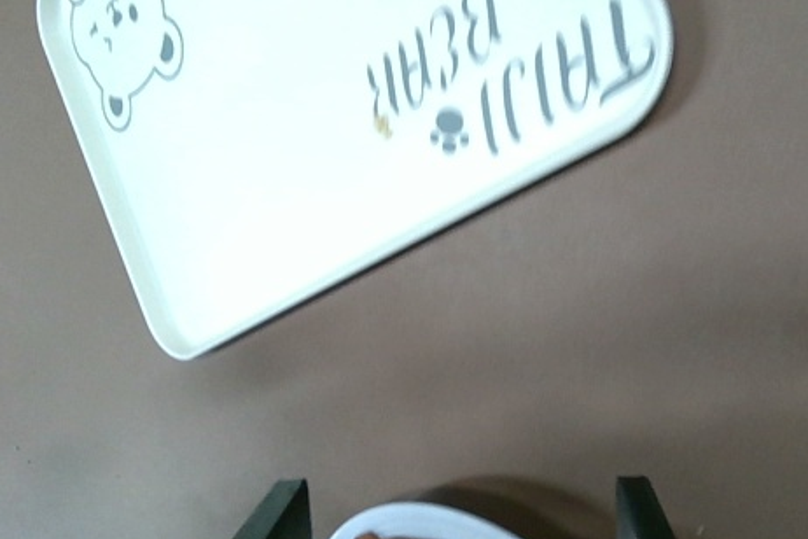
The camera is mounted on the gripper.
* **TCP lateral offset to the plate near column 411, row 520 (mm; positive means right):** -31
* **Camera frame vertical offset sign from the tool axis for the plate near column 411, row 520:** down
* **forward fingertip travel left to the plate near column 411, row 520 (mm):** 130
